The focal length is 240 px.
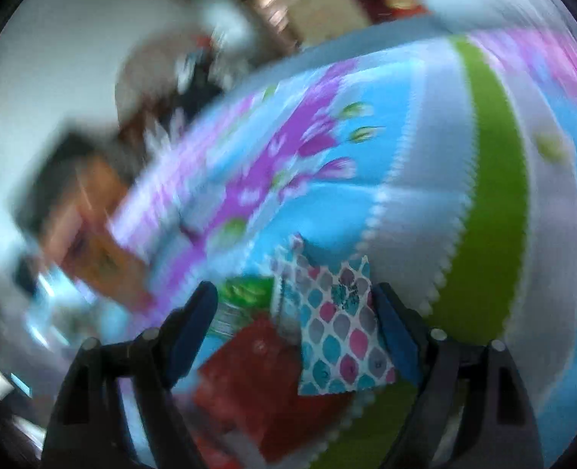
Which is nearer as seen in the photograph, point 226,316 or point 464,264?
point 464,264

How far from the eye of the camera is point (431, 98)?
0.603 ft

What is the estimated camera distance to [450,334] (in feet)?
0.284

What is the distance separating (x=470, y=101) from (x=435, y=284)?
0.625 feet

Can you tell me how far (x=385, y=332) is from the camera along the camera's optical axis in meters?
0.091

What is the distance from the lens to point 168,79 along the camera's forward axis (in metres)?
1.580

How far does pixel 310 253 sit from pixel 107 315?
15.91 inches

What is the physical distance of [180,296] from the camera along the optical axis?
222mm

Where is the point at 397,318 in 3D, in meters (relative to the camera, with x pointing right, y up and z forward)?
(0.044, -0.034, 0.083)

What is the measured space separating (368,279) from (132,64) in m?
2.392

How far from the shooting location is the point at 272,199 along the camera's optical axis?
23.0cm

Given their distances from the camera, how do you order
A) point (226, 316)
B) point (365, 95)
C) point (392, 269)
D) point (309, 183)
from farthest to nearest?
point (365, 95)
point (309, 183)
point (226, 316)
point (392, 269)

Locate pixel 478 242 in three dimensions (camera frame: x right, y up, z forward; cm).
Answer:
(10.8, -0.5, 10.1)

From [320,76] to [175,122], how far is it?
4.992 feet

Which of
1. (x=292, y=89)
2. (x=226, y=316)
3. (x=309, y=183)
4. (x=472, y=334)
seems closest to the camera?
(x=472, y=334)

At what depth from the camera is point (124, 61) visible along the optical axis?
1.238 m

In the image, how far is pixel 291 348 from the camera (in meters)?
0.123

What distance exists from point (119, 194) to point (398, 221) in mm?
1448

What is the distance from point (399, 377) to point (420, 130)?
0.634ft

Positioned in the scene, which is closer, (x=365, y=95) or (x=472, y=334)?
(x=472, y=334)

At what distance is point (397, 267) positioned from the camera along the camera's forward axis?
0.125 meters

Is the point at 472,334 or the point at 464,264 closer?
the point at 472,334

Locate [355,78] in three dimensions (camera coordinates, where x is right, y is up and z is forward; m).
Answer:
(0.108, 0.252, 0.308)
